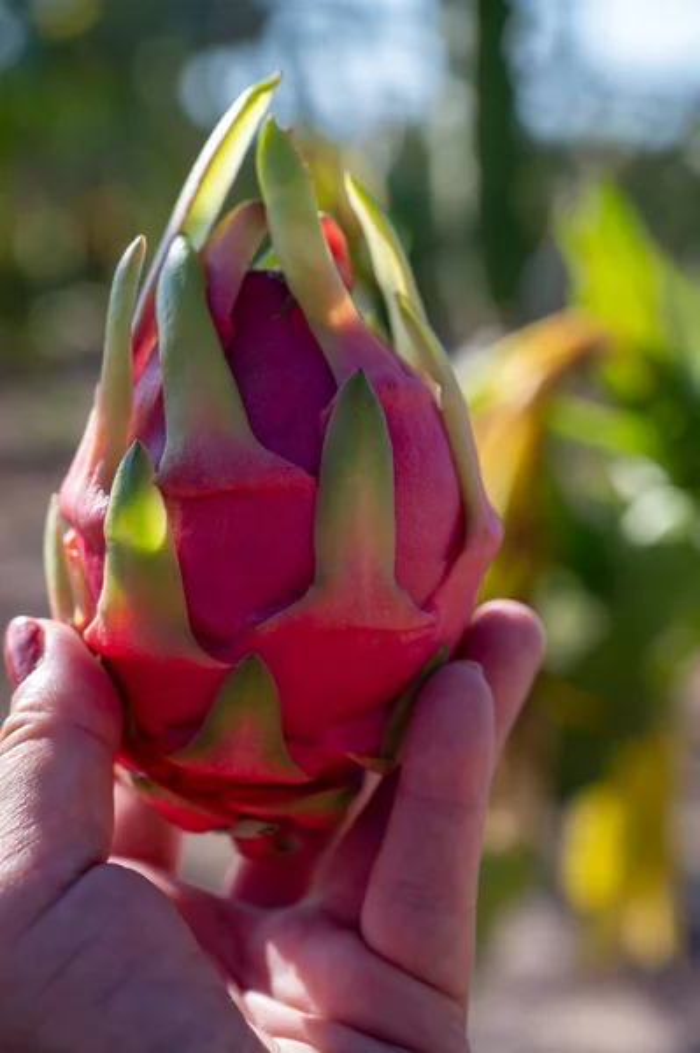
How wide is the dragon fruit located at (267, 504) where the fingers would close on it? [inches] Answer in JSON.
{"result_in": 3.1}
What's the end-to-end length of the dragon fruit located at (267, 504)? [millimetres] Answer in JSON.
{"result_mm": 135}
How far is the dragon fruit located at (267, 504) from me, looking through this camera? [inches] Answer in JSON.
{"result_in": 14.0}
